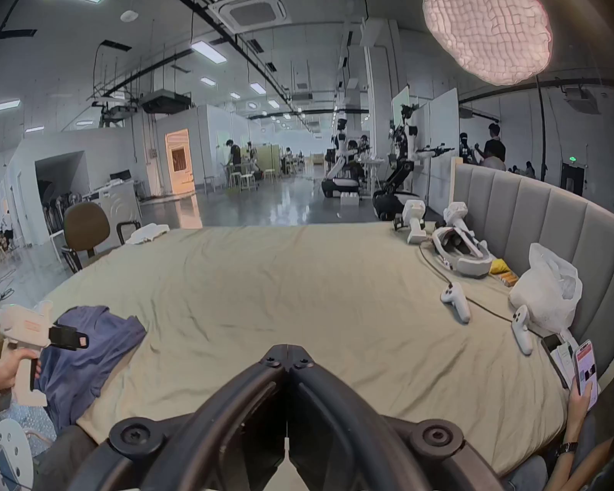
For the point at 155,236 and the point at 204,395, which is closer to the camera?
the point at 204,395

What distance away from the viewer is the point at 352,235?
1.004m

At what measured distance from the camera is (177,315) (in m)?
0.497

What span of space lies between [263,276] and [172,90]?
7875 mm

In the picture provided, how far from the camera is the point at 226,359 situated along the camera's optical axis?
38.4cm

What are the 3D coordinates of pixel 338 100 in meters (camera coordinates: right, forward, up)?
(1.165, 6.366, 4.914)

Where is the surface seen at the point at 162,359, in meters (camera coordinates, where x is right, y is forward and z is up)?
(-0.307, 0.358, -0.246)

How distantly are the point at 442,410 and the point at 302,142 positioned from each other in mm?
7456

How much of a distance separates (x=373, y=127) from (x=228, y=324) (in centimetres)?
610.7

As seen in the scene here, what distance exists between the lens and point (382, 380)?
1.100 ft

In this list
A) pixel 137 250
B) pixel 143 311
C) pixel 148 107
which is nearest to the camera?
pixel 143 311

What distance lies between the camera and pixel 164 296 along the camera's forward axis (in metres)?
0.571

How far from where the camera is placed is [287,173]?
6.783 m

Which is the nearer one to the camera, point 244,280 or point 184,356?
point 184,356

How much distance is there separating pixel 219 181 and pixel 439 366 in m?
7.274

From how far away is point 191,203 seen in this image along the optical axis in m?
4.925

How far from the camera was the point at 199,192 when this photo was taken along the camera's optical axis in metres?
6.172

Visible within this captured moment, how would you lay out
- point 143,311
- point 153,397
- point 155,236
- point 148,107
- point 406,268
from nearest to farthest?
point 153,397 < point 143,311 < point 406,268 < point 155,236 < point 148,107

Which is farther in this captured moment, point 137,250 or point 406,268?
point 137,250

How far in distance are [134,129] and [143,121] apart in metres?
0.470

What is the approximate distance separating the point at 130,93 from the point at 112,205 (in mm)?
5805

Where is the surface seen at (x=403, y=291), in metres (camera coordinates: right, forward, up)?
(0.281, 0.587, -0.132)

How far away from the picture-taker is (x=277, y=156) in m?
6.598
